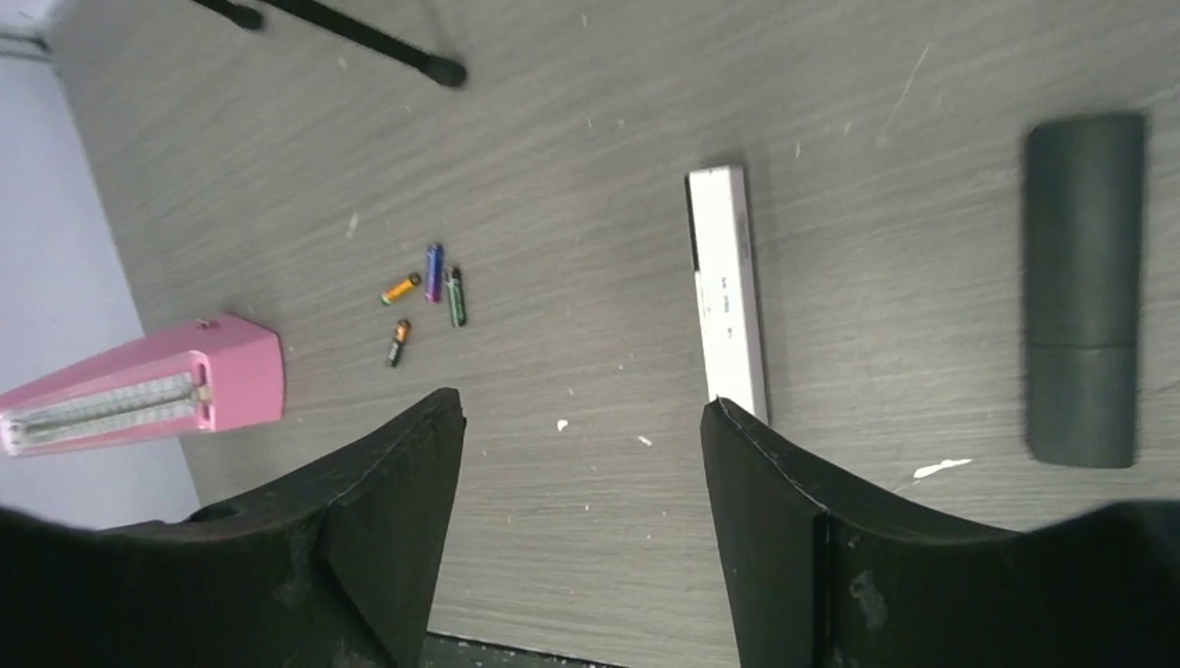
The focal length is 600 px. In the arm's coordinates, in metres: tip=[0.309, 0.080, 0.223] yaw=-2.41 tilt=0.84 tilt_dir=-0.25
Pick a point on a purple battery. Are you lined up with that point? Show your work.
Purple battery: at (432, 249)
Where the gripper would land if lowered straight down: (792, 295)
Gap right in the image ≈ -0.260 m
Gap up in the image ≈ 0.014 m
Image right, in the arm's axes = (cos(yaw), sin(yaw)) = (cos(-2.41), sin(-2.41)) = (-0.744, -0.668)
Image up, in the arm's axes = (-sin(yaw), cos(yaw)) = (0.668, -0.744)
Move = gap right * image right + gap up * image up = -0.260 * (-0.744, -0.668) + 0.014 * (0.668, -0.744) = (0.203, 0.163) m
New position = tip + move = (0.309, 0.080) + (0.203, 0.163) = (0.512, 0.243) m
Length of the move = sqrt(0.203^2 + 0.163^2) = 0.260 m
Lined up (within 0.02 m)? 0.260 >= 0.02, so no
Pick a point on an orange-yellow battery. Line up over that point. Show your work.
Orange-yellow battery: at (411, 281)
Where the gripper would land if lowered straight down: (792, 295)
Gap right in the image ≈ -0.285 m
Gap up in the image ≈ -0.011 m (as if seen from straight overhead; perspective puts the point's pixel above the landing spot)
Image right, in the arm's axes = (cos(yaw), sin(yaw)) = (cos(-2.41), sin(-2.41)) = (-0.744, -0.668)
Image up, in the arm's axes = (-sin(yaw), cos(yaw)) = (0.668, -0.744)
Move = gap right * image right + gap up * image up = -0.285 * (-0.744, -0.668) + (-0.011) * (0.668, -0.744) = (0.205, 0.199) m
New position = tip + move = (0.309, 0.080) + (0.205, 0.199) = (0.514, 0.279) m
Length of the move = sqrt(0.205^2 + 0.199^2) = 0.286 m
Lined up already (within 0.02 m)? 0.286 >= 0.02, so no
